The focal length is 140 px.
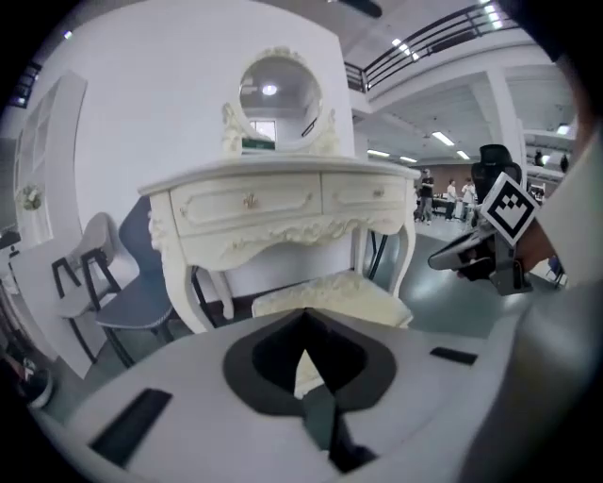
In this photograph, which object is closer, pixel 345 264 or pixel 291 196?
pixel 291 196

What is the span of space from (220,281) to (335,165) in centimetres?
69.7

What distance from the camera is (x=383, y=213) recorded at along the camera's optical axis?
43.4 centimetres

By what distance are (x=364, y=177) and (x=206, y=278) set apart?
857 millimetres

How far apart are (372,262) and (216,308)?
1.248 meters

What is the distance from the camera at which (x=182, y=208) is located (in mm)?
254

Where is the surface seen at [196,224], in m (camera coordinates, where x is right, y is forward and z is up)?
(-0.235, 0.271, 0.037)

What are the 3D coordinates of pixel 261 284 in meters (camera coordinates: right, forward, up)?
(-0.241, 0.793, -0.257)

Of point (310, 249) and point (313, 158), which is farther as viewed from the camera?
point (310, 249)

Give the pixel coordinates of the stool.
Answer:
[330, 294]

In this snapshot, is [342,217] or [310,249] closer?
[342,217]

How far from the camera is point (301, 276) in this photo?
2.861 ft

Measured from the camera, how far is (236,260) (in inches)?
12.59

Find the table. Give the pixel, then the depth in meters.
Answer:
(282, 204), 0.336 meters

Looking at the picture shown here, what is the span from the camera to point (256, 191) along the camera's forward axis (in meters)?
0.302

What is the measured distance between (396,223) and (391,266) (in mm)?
848

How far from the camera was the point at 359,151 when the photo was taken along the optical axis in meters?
3.186

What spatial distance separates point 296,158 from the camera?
307mm

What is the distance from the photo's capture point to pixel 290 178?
0.327 meters
